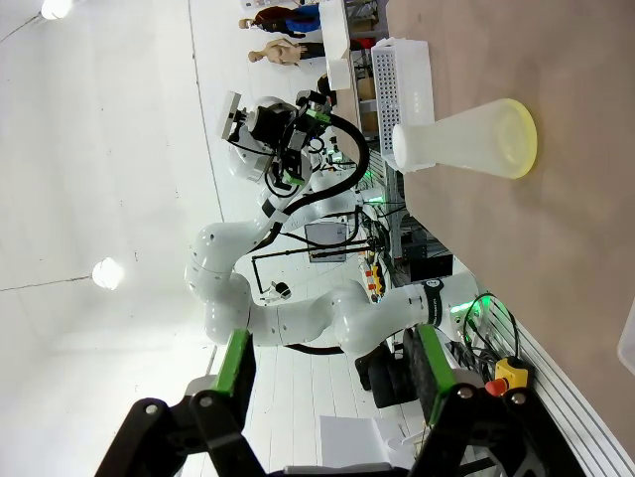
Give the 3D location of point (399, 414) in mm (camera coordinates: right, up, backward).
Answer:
(610, -1324, -2517)

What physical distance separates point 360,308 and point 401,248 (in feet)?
4.11

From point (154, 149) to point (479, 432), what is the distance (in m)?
4.88

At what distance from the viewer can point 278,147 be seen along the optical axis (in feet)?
1.79

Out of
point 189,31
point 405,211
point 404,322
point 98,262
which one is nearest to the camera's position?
point 404,322

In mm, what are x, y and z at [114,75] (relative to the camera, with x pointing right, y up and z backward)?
(-2716, 2222, -3806)

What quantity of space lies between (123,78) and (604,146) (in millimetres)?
5037

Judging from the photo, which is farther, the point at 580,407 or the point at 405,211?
the point at 405,211

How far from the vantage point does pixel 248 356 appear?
0.13 meters

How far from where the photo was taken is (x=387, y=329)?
866 millimetres

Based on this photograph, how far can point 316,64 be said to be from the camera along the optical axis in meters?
4.26

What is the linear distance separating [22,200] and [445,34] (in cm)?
506.4

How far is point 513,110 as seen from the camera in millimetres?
384

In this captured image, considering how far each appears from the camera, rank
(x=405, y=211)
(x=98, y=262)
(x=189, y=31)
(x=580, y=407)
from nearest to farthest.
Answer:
(x=580, y=407) < (x=405, y=211) < (x=189, y=31) < (x=98, y=262)

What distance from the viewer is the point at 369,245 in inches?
95.36

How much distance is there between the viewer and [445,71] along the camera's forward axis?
0.58 metres

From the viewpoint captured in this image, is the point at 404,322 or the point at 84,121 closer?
the point at 404,322

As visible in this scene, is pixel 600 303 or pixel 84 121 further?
pixel 84 121

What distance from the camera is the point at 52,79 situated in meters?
3.59

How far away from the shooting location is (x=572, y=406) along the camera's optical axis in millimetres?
485

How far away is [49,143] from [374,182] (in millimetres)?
4571

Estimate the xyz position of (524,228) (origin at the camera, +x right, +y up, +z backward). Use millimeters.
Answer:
(277, 21, -432)

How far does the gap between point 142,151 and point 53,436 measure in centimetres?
355.9
